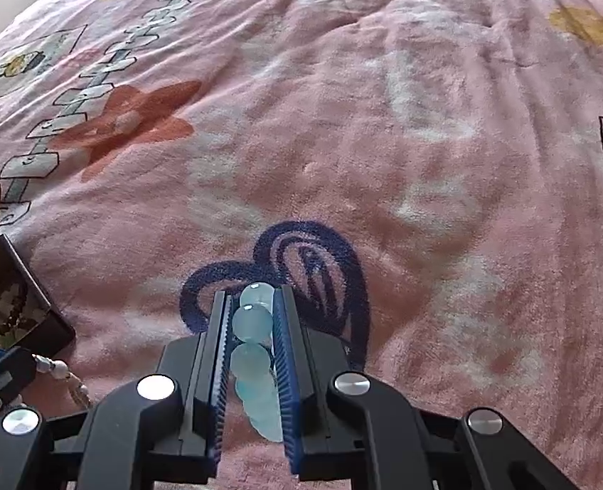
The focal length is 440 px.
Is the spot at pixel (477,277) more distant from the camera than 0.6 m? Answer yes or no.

no

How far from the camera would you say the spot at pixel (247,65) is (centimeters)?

45.6 cm

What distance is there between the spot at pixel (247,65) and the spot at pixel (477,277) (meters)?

0.340 m

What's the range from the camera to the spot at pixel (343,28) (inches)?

19.3 in

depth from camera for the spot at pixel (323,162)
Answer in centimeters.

33.6 cm

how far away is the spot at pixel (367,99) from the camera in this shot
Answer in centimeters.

38.7 cm

